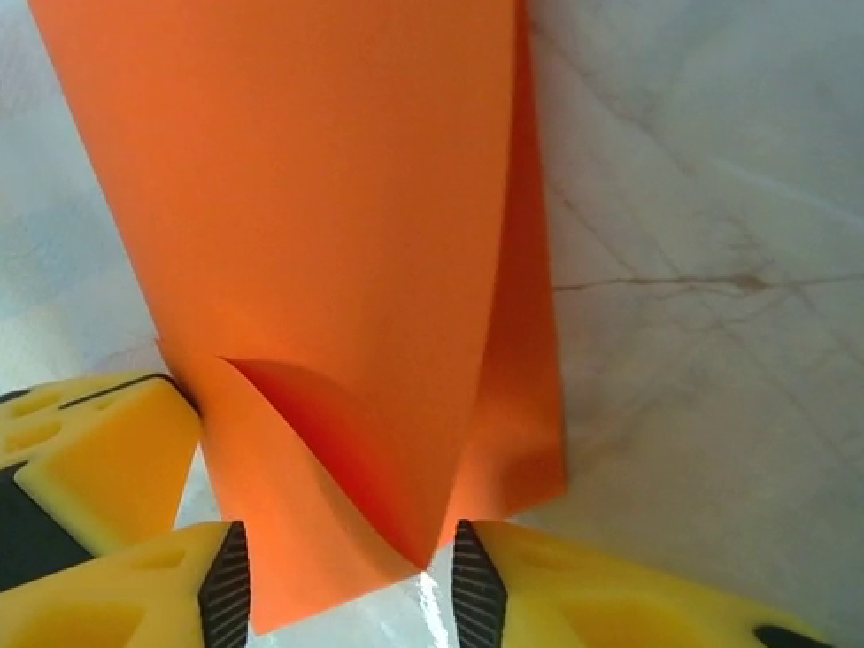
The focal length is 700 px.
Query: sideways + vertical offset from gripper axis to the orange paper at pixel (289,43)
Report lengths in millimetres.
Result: 7 left, then 63 up
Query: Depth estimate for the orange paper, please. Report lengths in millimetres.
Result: 82
